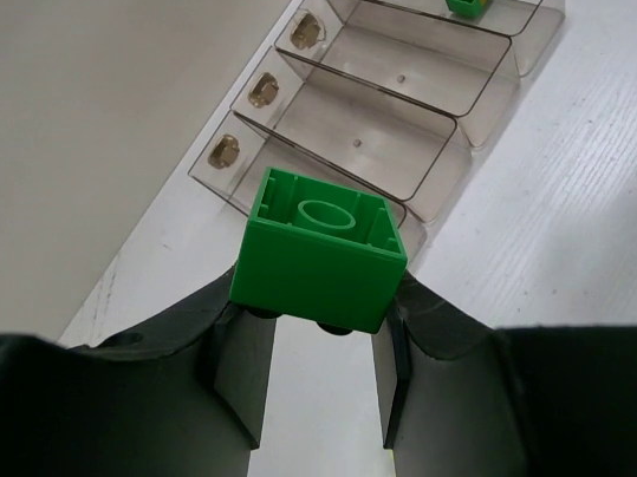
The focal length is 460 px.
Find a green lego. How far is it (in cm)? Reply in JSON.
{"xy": [320, 256], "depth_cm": 8.8}
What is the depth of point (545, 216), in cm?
36.2
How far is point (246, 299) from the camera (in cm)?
9.2
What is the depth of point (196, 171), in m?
0.465
